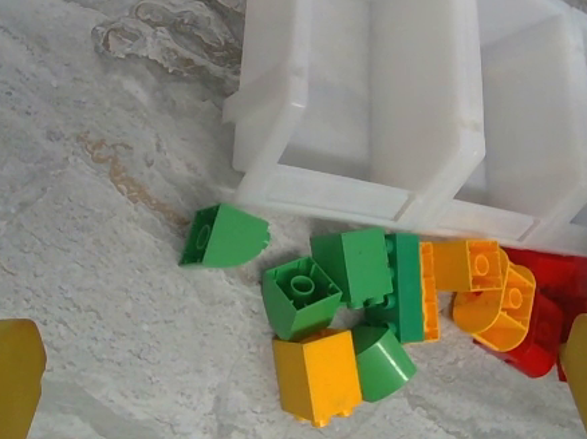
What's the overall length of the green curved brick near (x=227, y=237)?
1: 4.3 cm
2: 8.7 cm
1: 4.3 cm
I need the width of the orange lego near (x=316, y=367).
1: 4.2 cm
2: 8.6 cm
1: 4.2 cm
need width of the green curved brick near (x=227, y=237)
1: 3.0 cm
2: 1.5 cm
1: 3.0 cm
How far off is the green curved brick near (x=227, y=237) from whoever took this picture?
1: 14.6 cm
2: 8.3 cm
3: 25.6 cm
3: 25.6 cm
